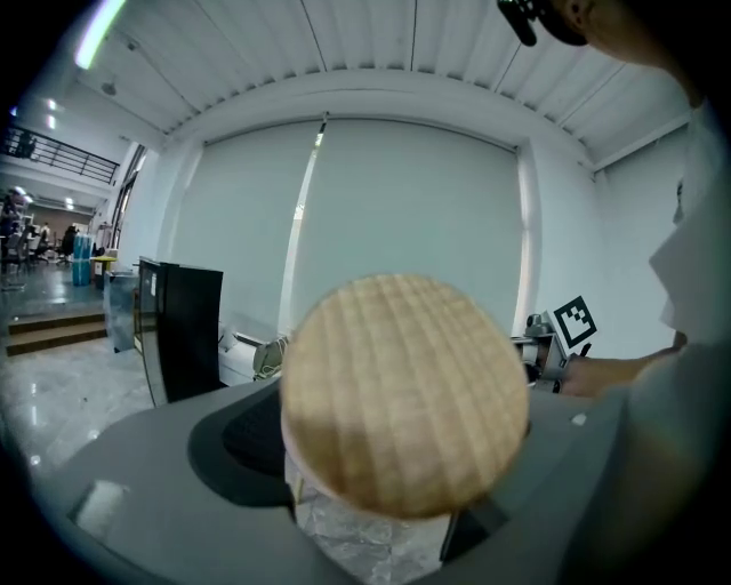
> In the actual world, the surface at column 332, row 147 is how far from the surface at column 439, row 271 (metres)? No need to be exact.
1.32 m
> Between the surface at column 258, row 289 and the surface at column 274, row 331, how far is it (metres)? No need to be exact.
0.37 m
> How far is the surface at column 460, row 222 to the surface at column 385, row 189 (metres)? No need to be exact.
0.60 m
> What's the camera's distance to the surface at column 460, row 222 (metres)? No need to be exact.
1.10 m
